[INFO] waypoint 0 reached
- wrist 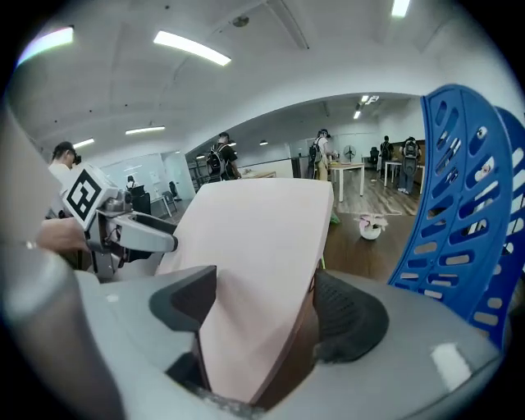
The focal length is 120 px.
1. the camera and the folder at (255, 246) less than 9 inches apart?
Yes.
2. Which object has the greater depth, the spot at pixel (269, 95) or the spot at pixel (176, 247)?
The spot at pixel (269, 95).
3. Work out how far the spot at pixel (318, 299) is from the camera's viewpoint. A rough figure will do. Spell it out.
Three inches.
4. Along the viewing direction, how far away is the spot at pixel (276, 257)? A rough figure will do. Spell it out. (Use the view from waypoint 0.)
Three inches.
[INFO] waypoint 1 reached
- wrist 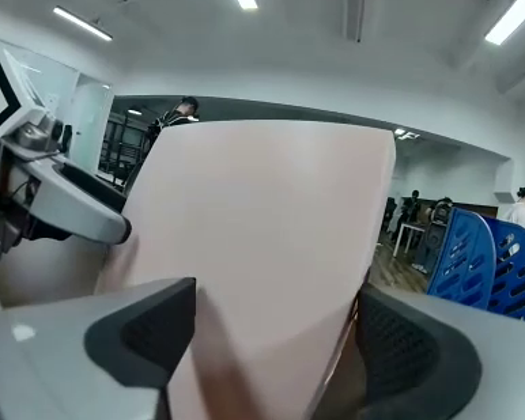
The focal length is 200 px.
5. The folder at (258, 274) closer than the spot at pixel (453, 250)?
Yes.
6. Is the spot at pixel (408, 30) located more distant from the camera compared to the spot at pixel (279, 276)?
Yes.
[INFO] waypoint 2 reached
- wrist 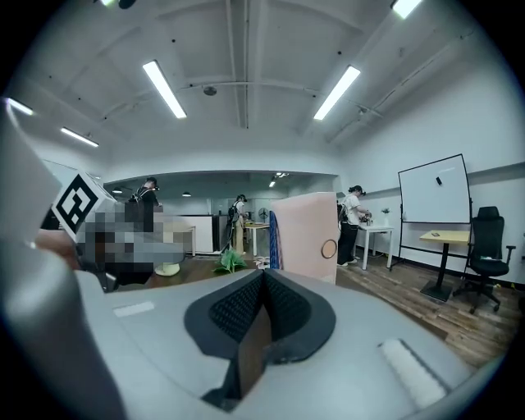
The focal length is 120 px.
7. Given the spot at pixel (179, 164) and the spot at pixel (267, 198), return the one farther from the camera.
The spot at pixel (267, 198).
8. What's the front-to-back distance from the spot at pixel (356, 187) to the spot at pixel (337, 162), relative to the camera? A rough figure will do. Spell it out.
Forty-four inches.
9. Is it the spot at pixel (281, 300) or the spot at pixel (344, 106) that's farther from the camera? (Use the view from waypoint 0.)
The spot at pixel (344, 106).
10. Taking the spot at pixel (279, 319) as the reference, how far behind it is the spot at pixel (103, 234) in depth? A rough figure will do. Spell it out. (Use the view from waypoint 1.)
Two inches.
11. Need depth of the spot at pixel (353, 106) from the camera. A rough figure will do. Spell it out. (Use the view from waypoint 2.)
Seventy inches.
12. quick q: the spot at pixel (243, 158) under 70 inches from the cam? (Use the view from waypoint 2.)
No.
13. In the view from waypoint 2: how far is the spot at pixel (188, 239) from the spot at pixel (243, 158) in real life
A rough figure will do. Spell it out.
Ninety-four inches.
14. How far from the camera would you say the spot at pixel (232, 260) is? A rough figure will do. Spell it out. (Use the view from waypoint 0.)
Four inches.
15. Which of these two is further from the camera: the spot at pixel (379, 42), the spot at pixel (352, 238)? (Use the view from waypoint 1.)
The spot at pixel (379, 42).
